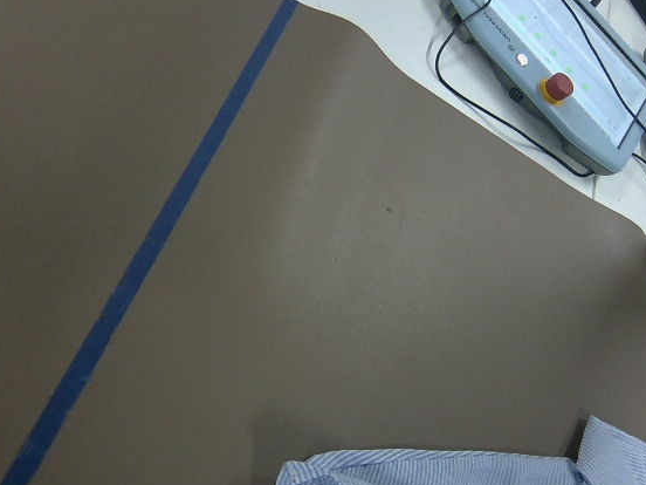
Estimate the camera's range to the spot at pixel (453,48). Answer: 61.5 cm.
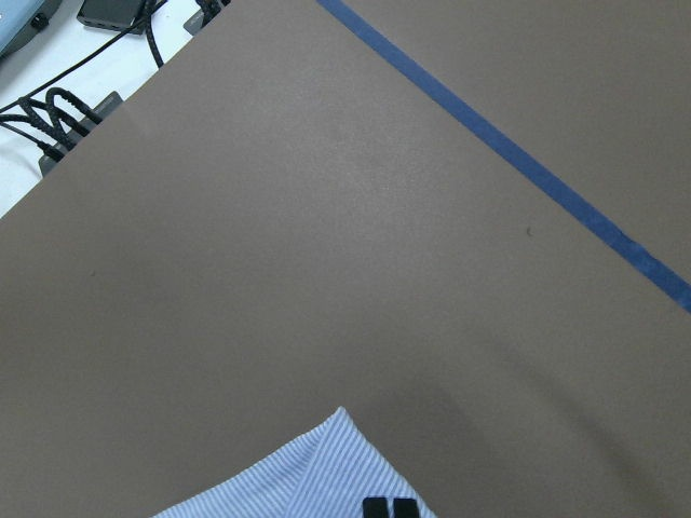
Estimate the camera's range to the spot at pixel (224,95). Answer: 30.8 cm.
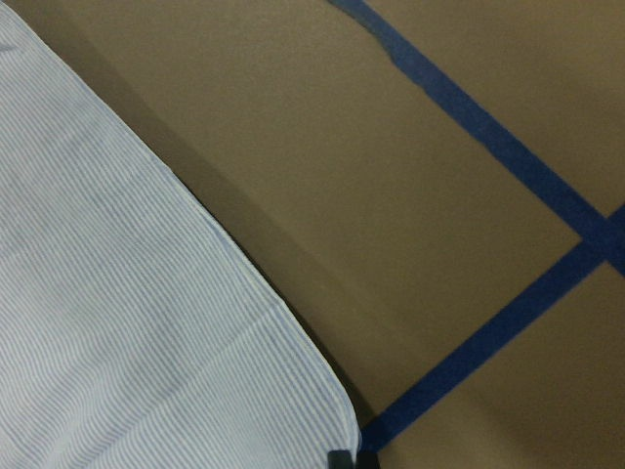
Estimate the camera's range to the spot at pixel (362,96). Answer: 18.2 cm.
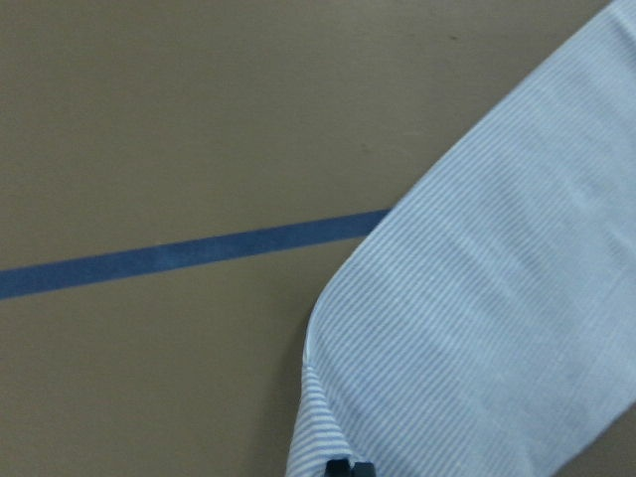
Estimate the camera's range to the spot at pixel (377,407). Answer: 19.1 cm.
